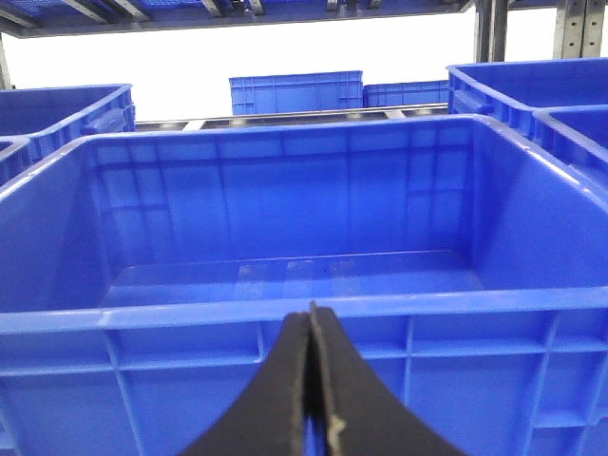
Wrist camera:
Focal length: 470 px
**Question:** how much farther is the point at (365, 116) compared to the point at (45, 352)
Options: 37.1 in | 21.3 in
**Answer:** 37.1 in

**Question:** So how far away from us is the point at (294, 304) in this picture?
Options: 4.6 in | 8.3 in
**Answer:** 8.3 in

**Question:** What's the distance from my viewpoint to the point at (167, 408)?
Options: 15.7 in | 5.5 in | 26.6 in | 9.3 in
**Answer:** 9.3 in

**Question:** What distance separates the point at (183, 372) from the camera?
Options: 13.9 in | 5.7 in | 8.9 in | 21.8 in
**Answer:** 8.9 in

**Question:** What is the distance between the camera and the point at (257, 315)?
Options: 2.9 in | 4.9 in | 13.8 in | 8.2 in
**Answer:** 8.2 in

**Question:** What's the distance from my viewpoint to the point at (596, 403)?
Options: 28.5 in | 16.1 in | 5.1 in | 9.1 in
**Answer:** 9.1 in

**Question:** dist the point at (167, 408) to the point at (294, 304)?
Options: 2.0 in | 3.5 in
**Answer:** 3.5 in

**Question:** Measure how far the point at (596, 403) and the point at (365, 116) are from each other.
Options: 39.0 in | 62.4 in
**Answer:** 39.0 in

